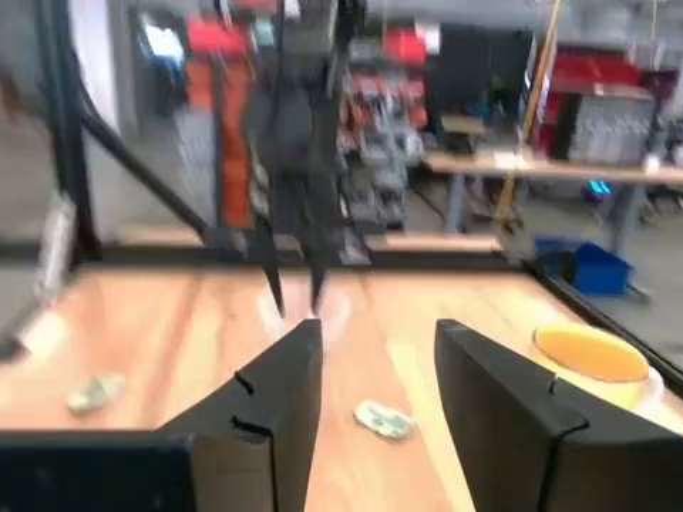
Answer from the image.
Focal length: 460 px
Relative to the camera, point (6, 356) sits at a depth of 0.460 m.
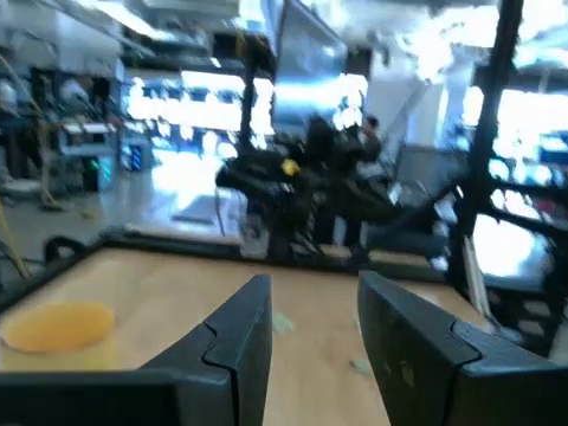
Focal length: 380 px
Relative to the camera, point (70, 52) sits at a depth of 4.367 m.
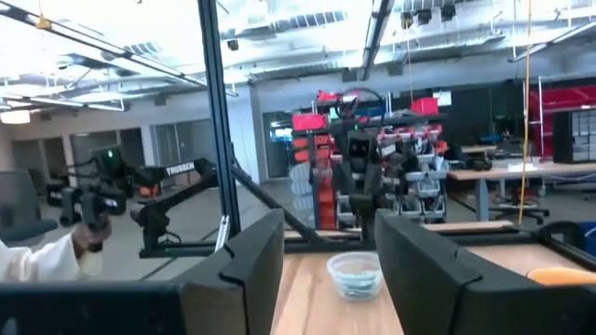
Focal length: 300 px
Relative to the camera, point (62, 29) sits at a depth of 3.534 m.
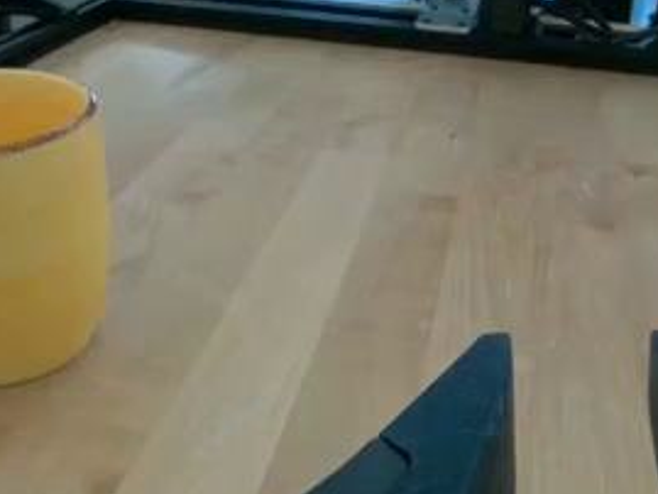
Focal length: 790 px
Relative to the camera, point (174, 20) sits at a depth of 0.766 m.
